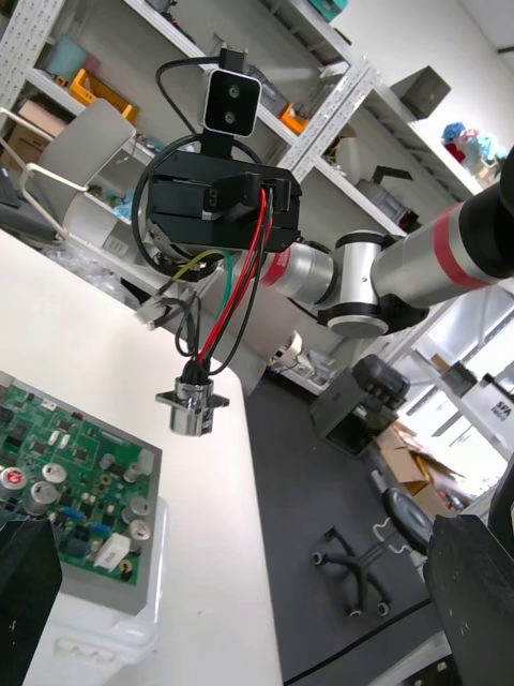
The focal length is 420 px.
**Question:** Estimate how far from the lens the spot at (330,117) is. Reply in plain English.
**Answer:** The spot at (330,117) is at a depth of 225.4cm.

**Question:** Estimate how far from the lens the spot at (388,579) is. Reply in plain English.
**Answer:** The spot at (388,579) is at a depth of 206.9cm.

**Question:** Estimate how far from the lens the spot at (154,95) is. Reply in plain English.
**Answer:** The spot at (154,95) is at a depth of 246.0cm.

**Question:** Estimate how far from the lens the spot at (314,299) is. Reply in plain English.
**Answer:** The spot at (314,299) is at a depth of 52.6cm.

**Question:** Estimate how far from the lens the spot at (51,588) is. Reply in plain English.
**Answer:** The spot at (51,588) is at a depth of 9.5cm.

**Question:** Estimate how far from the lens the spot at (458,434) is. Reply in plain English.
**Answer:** The spot at (458,434) is at a depth of 335.5cm.

